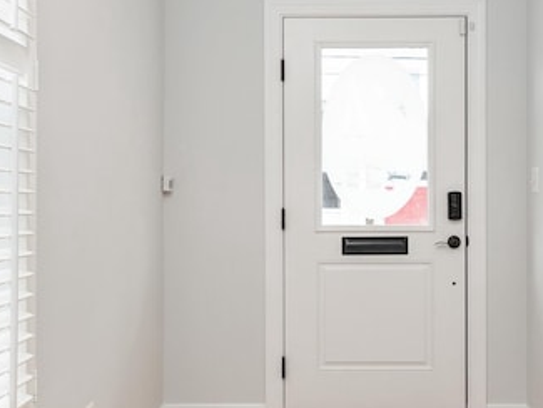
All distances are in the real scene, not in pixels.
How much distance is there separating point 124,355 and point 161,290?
2.36ft

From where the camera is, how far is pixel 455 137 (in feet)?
12.2

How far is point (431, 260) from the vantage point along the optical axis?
3727 mm

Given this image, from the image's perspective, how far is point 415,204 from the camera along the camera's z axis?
12.3 ft

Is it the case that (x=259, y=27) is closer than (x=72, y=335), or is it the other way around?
(x=72, y=335)

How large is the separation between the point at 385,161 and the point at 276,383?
4.08 ft

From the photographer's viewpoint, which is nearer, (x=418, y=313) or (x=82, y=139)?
(x=82, y=139)

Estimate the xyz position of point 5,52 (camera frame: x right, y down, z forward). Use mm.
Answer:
(-640, -364, 1878)

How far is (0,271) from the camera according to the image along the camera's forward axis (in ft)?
5.87

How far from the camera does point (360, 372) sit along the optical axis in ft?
12.3

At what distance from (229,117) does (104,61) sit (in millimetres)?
1120

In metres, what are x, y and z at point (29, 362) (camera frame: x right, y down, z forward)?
(-0.62, 0.41, 1.95)

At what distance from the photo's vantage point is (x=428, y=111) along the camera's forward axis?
3756 mm

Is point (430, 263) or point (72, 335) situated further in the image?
point (430, 263)

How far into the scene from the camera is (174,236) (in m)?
3.81

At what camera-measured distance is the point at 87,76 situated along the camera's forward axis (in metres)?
2.56

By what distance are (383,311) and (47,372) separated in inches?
78.3

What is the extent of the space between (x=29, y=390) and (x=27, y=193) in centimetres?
50

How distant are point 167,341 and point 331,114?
55.5 inches

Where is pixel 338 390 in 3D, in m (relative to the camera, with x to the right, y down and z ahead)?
(0.34, 0.94, 3.76)

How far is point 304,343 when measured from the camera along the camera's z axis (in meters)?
3.78
